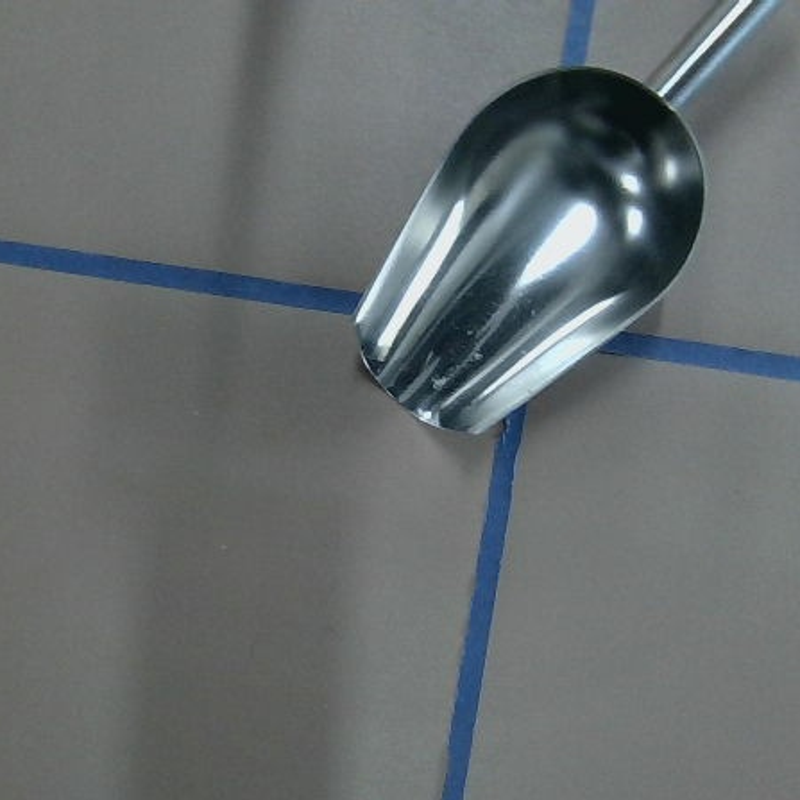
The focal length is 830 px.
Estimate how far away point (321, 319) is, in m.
0.35
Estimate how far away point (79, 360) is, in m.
0.36
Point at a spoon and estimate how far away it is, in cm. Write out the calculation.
Location: (553, 224)
Endpoints: (470, 124), (681, 265)
Size in the image = √((681 − 470)² + (265 − 124)²) = 254 px
True size ≈ 9.5 cm
Depth = focal length × true size ÷ size in the image = 830 × 9.5 ÷ 254 = 31.0 cm
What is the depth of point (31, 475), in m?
0.36
